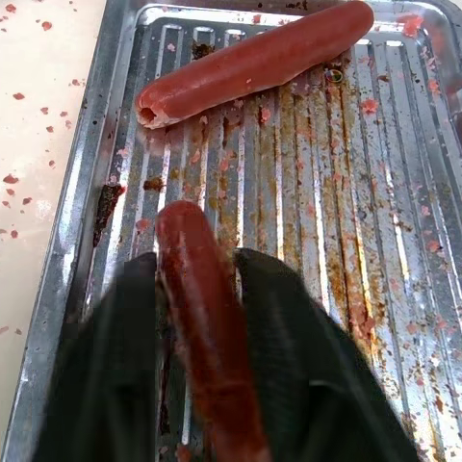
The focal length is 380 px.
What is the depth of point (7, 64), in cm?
14.4
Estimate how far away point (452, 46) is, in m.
0.146
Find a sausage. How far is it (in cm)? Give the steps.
Position in the image: (264, 62)
Opposite edges: (245, 40), (264, 88)
Span in the image = sqrt((264 - 245)**2 + (88 - 40)**2) = 52 px
True span ~ 1.8 cm
Depth = focal length * true span / span in the image = 380 * 1.8 / 52 = 13.2 cm
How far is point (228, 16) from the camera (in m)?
0.153
